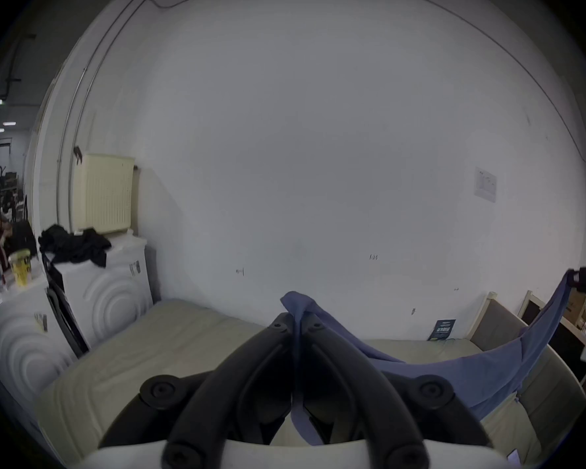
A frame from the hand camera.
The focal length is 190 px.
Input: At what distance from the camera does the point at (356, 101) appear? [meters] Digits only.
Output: 0.707
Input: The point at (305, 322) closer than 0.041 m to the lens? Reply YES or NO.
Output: NO
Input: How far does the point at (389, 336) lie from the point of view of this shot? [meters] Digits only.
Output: 0.900
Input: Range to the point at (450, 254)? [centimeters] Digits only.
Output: 77.2
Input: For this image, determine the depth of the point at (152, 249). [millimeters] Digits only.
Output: 1027
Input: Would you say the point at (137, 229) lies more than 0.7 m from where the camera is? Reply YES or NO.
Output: YES
